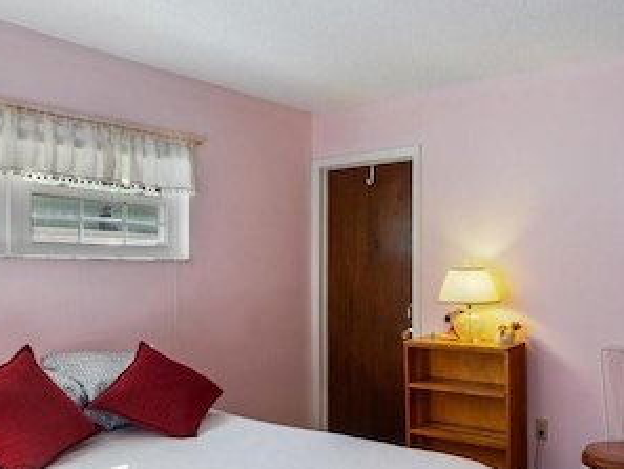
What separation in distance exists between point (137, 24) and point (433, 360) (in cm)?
247

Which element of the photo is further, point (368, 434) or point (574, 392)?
point (368, 434)

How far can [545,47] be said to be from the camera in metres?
3.28

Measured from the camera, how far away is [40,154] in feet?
10.2

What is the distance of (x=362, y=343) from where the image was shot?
4405 millimetres

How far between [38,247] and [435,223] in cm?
227

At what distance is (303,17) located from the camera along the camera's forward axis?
2.96 metres

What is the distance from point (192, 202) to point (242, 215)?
16.1 inches

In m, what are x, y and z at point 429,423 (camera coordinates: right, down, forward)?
(0.73, 1.17, 3.81)

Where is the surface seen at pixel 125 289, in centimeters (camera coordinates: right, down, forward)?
(-100, 30, 346)

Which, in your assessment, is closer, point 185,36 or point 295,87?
point 185,36

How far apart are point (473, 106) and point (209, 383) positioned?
7.36 ft

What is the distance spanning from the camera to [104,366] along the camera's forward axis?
299cm

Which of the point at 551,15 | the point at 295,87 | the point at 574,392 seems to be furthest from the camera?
the point at 295,87

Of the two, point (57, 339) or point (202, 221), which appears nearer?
point (57, 339)

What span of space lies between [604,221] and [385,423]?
6.44 feet

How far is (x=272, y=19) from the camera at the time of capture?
2.99 metres

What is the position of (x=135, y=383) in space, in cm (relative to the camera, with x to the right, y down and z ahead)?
(-81, 69, 293)

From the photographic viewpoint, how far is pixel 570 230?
3.45 metres

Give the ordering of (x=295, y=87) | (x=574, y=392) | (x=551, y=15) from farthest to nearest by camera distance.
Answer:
(x=295, y=87), (x=574, y=392), (x=551, y=15)

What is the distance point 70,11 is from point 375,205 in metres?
2.21

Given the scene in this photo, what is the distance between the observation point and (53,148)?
3146 mm

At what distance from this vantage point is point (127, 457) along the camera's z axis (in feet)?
8.20
